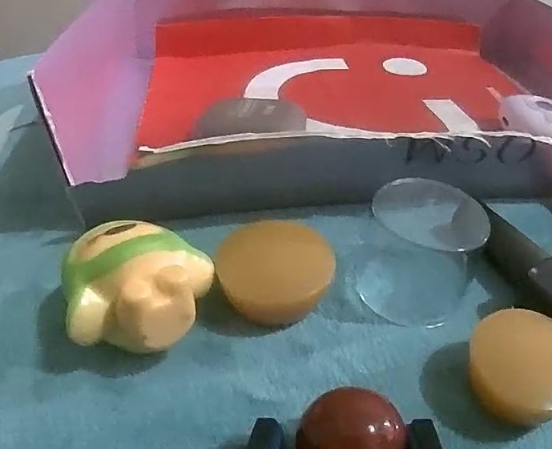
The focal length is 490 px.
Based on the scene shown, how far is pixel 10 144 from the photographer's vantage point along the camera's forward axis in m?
0.262

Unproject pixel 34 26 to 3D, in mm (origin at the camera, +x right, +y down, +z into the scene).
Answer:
(-652, -551, 1144)

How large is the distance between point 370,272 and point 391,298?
14 millimetres

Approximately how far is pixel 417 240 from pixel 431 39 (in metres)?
0.291

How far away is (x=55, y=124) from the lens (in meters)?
0.168

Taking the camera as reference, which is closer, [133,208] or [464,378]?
[464,378]

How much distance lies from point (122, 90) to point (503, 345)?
0.247 meters

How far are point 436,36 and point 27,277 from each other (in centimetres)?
34.0

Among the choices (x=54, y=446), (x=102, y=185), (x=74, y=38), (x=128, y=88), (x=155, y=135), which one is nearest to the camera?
(x=54, y=446)

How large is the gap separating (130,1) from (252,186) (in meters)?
0.216

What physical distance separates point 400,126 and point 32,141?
211mm

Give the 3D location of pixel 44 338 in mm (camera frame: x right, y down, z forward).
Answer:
(-78, 34, 149)

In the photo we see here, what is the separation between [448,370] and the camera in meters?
0.138

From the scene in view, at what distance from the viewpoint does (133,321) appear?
125 millimetres

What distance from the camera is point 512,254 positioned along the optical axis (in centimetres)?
16.2

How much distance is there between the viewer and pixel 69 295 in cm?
13.0

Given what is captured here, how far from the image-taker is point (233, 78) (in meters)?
0.319

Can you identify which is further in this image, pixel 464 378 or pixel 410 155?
pixel 410 155

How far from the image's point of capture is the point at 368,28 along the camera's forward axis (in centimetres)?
36.0

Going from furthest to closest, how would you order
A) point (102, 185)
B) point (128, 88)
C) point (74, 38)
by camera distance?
point (128, 88), point (74, 38), point (102, 185)

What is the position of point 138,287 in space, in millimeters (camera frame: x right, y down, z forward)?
(-36, 15, 126)

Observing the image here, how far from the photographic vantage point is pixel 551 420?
0.121 meters

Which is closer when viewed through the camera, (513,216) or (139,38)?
(513,216)
